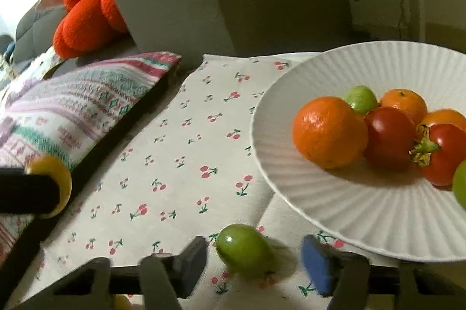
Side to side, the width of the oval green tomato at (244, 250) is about 28 mm.
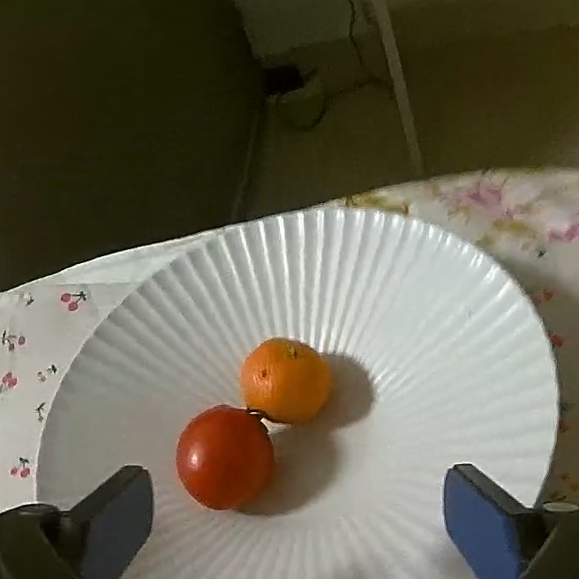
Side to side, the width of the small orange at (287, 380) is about 39 mm.
